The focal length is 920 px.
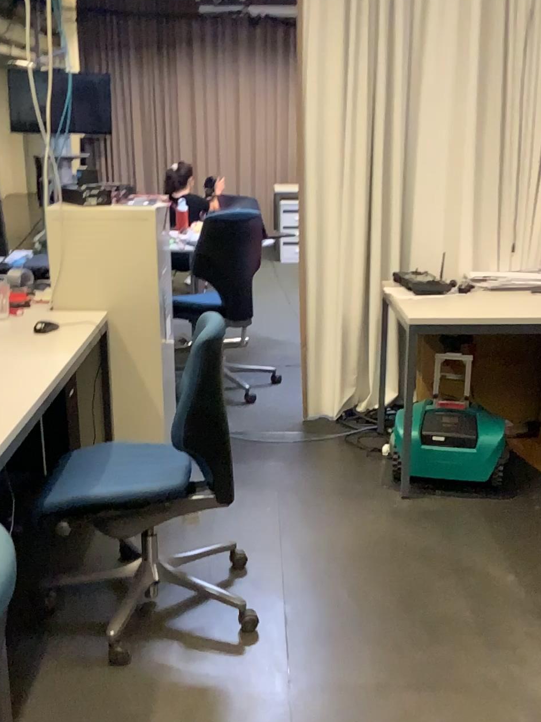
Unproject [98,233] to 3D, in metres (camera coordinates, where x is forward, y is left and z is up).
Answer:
(3.51, 0.65, 0.48)

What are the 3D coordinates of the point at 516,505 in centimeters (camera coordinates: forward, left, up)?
(356, -96, -56)

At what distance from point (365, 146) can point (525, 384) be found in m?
1.35

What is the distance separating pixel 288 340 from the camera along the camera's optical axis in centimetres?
482

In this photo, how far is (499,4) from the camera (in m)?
4.06

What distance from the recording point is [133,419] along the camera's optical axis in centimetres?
367

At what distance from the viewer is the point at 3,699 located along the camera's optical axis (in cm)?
213

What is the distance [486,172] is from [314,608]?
7.70 ft

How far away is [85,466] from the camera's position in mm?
2747

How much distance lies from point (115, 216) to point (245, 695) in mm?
1862

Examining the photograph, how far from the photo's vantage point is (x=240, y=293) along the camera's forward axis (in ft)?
15.5

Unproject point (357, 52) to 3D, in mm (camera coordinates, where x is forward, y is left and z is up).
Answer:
(4086, -382, 1355)

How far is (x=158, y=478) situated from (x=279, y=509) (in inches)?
38.5

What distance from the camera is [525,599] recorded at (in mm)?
2839

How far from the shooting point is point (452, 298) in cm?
383

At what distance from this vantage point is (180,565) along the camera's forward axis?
9.84 feet

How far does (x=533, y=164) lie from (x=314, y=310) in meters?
1.21
